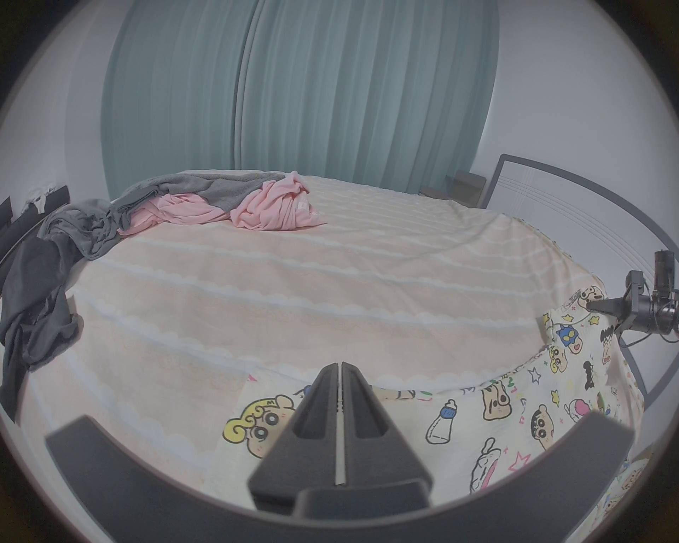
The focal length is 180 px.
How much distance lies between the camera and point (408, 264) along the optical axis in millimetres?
296

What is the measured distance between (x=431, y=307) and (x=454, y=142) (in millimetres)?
1528

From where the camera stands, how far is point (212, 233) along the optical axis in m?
0.282

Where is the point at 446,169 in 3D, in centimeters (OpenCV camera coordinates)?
(86.2, -80.8, 120.8)

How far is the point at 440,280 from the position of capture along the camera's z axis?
0.897ft

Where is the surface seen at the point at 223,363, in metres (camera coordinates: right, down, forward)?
(-0.093, 0.075, 0.123)

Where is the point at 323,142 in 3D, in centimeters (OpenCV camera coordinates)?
(-9.4, -83.0, 102.9)

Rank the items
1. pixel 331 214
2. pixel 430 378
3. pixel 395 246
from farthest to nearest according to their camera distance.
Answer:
pixel 331 214 > pixel 395 246 > pixel 430 378

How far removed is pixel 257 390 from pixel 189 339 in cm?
8.5

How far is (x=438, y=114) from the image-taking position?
3.049ft

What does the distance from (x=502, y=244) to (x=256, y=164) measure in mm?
1391

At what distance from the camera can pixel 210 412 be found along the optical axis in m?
0.090

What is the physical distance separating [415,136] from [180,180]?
134.2 cm

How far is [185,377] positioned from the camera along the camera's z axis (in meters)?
0.104

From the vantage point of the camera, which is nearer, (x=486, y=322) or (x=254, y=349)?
(x=254, y=349)

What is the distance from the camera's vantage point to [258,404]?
9.8 cm

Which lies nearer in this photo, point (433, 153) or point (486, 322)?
point (486, 322)

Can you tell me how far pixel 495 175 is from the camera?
89.7cm

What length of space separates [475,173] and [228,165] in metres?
1.797

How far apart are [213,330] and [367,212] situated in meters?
0.465

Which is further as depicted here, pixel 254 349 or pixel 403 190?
pixel 403 190

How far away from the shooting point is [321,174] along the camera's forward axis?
1.155 meters

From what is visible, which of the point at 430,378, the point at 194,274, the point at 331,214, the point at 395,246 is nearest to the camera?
the point at 430,378
